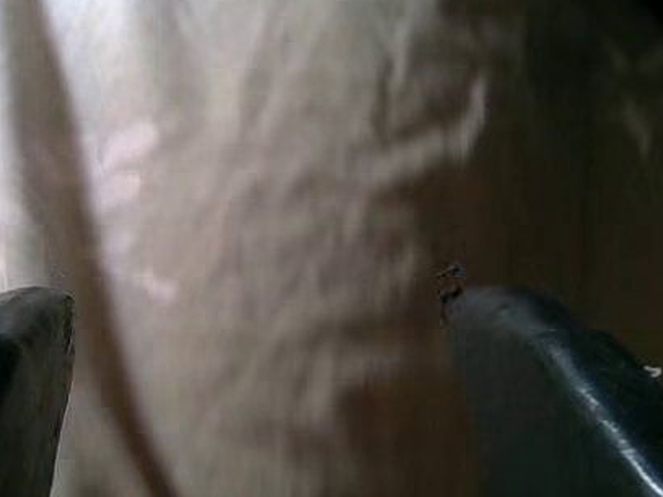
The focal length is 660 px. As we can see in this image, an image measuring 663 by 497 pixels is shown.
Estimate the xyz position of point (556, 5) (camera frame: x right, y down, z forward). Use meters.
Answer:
(0.090, -0.098, 0.286)

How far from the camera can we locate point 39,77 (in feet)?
0.721

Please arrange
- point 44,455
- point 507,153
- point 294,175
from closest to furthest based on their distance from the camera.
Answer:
point 44,455 < point 294,175 < point 507,153

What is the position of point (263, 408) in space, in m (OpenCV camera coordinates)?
(-0.015, 0.036, 0.143)

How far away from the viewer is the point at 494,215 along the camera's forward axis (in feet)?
0.648

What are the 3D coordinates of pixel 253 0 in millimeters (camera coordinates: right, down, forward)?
(-26, -81, 219)

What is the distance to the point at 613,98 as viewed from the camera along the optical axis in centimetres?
34.0

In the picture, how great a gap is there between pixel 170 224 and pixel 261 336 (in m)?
0.043

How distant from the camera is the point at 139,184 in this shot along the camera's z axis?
0.183 metres

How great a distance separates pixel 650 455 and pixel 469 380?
0.120ft

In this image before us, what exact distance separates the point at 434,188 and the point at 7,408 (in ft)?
0.452

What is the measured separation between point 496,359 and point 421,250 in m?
0.087

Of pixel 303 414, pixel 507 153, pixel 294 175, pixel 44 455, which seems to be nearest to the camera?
pixel 44 455

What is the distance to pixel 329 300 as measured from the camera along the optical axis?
15.9cm

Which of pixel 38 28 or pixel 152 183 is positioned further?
pixel 38 28

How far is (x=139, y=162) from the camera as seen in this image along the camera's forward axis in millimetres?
188

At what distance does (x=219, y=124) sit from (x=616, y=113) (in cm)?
22.5

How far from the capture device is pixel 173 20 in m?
0.223

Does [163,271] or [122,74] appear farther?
[122,74]

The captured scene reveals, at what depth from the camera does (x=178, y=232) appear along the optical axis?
170 millimetres

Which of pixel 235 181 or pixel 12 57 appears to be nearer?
pixel 235 181

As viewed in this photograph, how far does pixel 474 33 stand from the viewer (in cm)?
21.7
